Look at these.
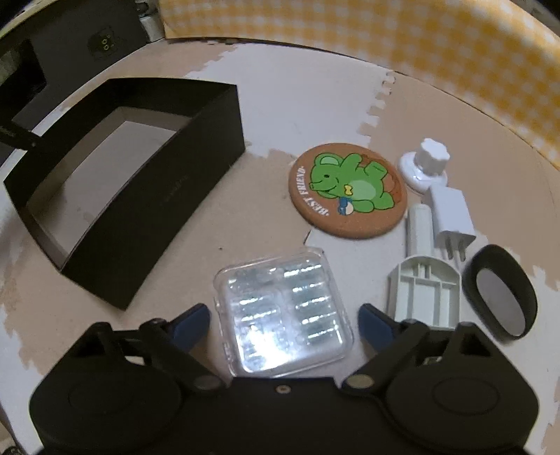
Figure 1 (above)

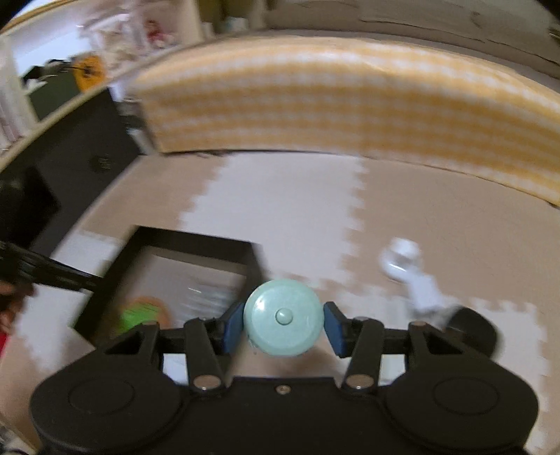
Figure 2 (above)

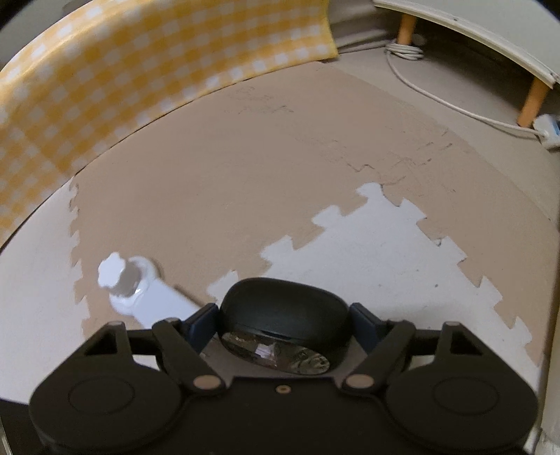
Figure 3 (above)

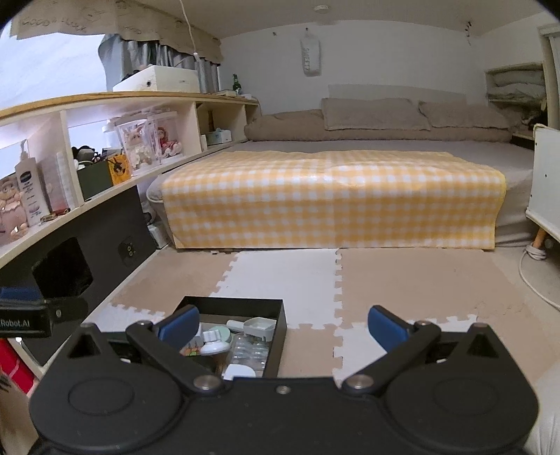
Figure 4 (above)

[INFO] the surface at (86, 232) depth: 0.54 m
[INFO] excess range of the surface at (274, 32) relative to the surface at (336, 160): 0.85 m
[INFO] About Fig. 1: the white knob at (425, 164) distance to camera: 0.20 m
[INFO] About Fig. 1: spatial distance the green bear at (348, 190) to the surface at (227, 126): 0.11 m
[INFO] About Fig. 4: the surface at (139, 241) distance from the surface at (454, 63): 2.44 m
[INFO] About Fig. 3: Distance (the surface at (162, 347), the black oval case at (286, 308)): 0.06 m
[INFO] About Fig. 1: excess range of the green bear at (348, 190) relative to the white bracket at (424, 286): 0.05 m
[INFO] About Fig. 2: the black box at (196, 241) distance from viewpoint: 0.31 m
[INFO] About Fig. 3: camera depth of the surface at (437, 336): 0.08 m
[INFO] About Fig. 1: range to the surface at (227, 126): 0.19 m
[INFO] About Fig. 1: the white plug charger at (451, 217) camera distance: 0.17 m
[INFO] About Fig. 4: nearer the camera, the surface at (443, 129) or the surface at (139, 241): the surface at (139, 241)
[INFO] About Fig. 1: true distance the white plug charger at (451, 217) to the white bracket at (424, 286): 0.06 m
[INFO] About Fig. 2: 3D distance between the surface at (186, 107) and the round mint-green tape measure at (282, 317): 0.53 m
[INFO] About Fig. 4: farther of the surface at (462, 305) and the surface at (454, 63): the surface at (454, 63)
